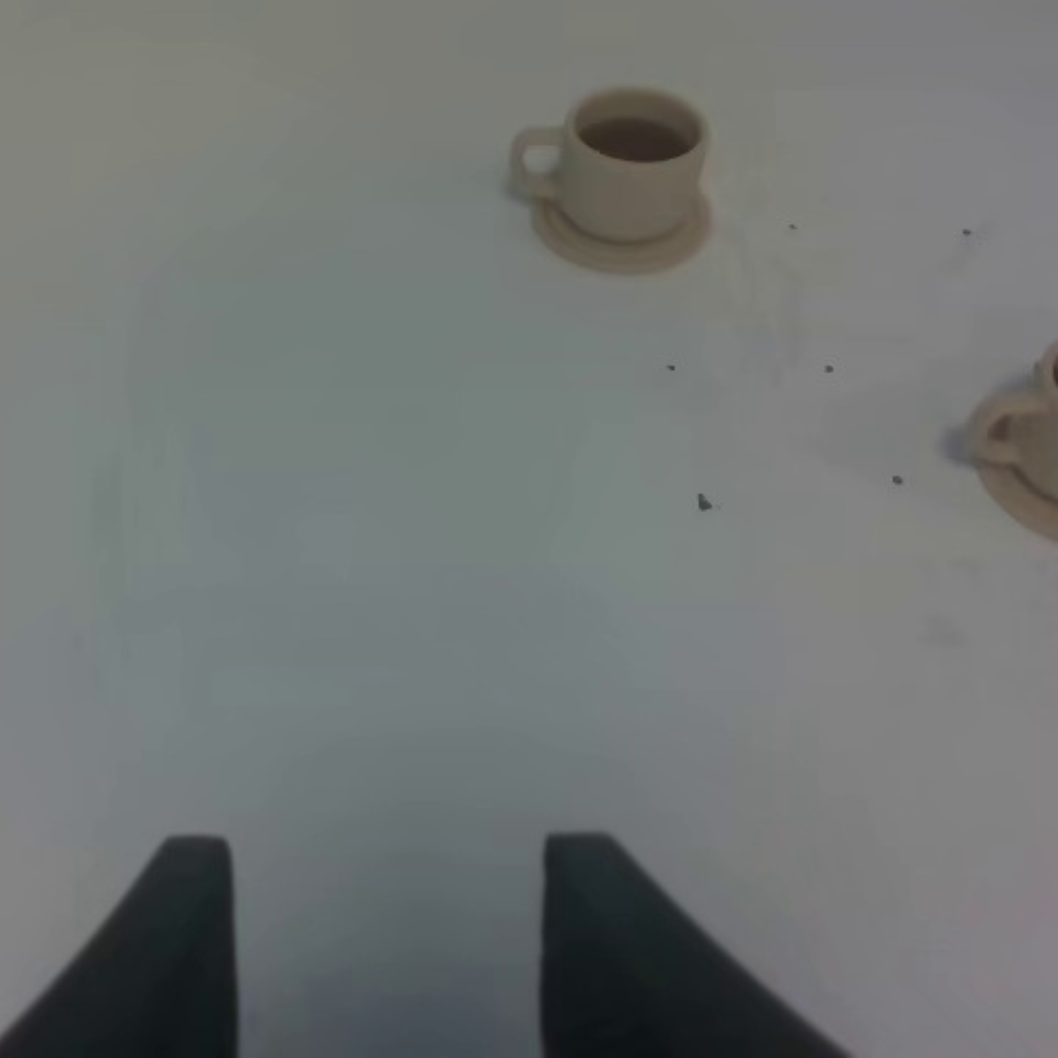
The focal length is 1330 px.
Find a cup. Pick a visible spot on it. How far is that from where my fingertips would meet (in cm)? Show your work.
Where the fingertips would meet: pixel (401, 863), depth ≈ 12.4 cm
Cup: pixel (624, 181), depth ≈ 51.7 cm
Forward = object depth − fingertip depth = 51.7 − 12.4 = 39.3 cm
Right of the fingertips ≈ 9.7 cm
Down from the fingertips ≈ -16.7 cm
Total distance = √(forward² + right² + down²) = √(39.3² + 9.7² + (-16.7)²) = 43.8 cm
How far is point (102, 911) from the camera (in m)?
0.371
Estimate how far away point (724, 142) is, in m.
0.589
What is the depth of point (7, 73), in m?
0.619
